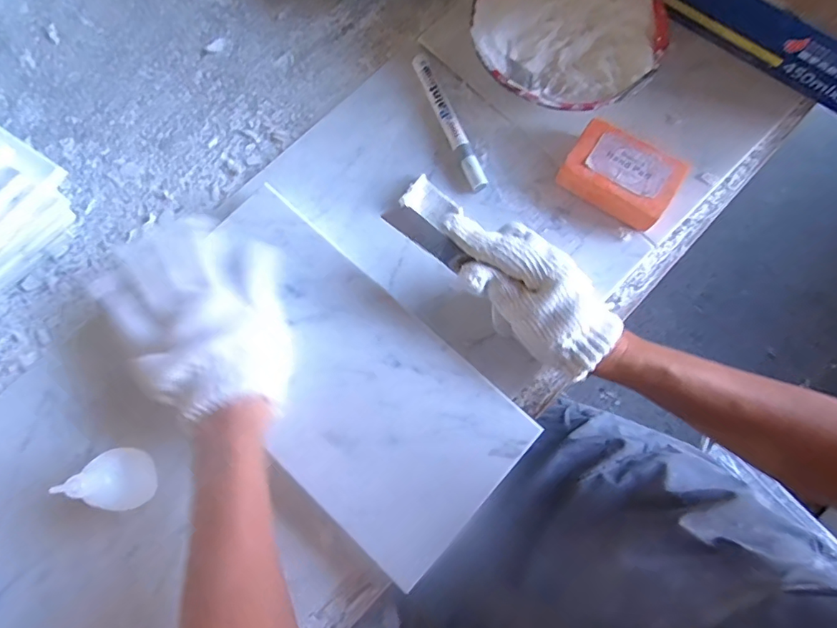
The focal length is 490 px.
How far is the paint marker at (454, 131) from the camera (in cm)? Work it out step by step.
Edges: (417, 55), (481, 189)
Physical size across the line of sight ≈ 13.5 cm
Apparent size = √((481 − 417)² + (189 − 55)²) = 148 px
Distance = focal length × physical size / apparent size = 490 × 13.5 / 148 = 44.7 cm
